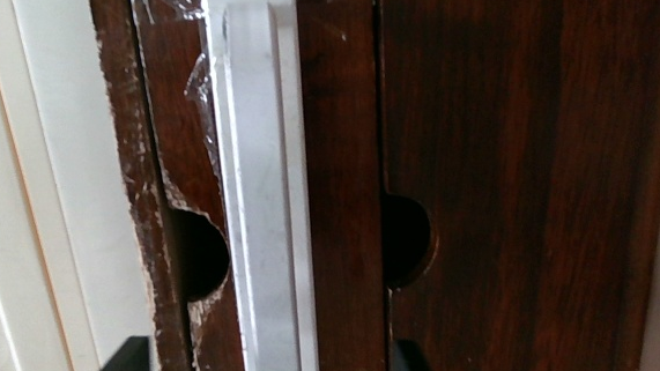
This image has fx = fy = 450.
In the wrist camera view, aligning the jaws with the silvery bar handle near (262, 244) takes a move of 0 mm to the left and 33 mm up.
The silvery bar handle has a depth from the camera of 148 mm.
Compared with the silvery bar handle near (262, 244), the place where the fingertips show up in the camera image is lower.
